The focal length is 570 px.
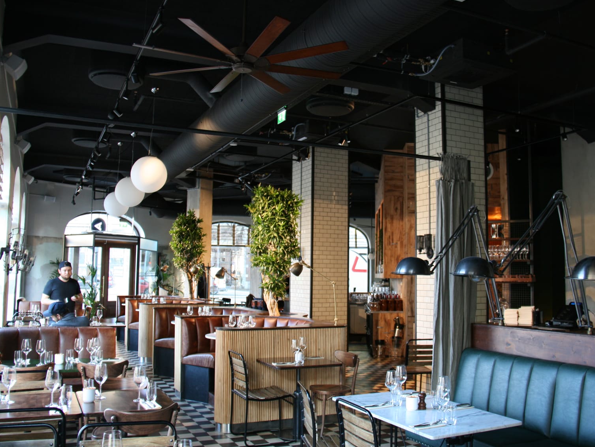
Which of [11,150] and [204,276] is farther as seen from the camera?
[204,276]

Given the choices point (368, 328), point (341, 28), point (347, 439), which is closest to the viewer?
point (347, 439)

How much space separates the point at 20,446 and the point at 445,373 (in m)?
4.14

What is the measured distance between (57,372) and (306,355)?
307 centimetres

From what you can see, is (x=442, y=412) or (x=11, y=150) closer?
(x=442, y=412)

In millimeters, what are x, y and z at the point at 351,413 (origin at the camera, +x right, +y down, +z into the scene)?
(354, 1248, 3705)

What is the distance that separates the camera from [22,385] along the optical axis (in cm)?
482

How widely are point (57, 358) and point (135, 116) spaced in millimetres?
6495

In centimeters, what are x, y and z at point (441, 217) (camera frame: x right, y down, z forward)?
(162, -7, 632)

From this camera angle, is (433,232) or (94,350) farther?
(433,232)

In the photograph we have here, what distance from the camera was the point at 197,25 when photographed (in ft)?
12.6

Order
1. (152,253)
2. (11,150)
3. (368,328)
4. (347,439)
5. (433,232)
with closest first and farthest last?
(347,439)
(433,232)
(11,150)
(368,328)
(152,253)

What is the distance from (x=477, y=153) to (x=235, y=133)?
328 centimetres

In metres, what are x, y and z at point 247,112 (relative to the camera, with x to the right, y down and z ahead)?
(-0.59, -1.33, 6.78)

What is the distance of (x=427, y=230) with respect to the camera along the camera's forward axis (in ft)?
24.4

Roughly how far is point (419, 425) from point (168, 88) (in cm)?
711

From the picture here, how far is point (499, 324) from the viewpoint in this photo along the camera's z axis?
570 centimetres

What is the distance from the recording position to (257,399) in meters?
5.89

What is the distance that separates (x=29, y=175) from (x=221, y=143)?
875cm

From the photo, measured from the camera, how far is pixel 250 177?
14363 millimetres

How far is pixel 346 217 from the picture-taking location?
10.6m

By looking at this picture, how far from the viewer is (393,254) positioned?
11.9 m

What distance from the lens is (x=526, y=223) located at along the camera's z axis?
34.4 feet
